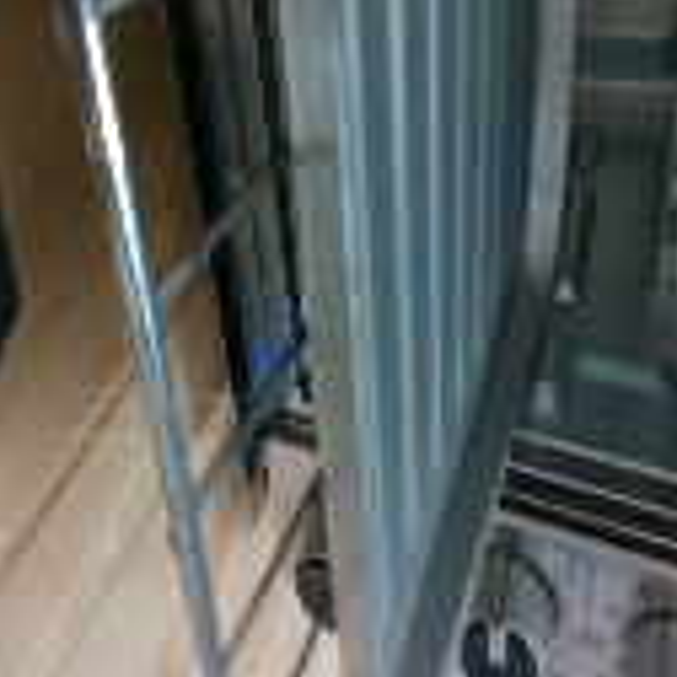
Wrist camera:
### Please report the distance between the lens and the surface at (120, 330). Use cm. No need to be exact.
The surface at (120, 330) sits about 19 centimeters away.

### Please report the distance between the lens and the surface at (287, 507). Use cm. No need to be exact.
The surface at (287, 507) sits about 27 centimeters away.

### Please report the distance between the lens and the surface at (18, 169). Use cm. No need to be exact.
The surface at (18, 169) sits about 16 centimeters away.

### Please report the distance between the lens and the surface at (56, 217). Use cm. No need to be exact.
The surface at (56, 217) sits about 17 centimeters away.

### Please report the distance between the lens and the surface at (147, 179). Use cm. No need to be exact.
The surface at (147, 179) sits about 20 centimeters away.

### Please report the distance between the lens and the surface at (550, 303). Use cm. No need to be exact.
The surface at (550, 303) sits about 27 centimeters away.

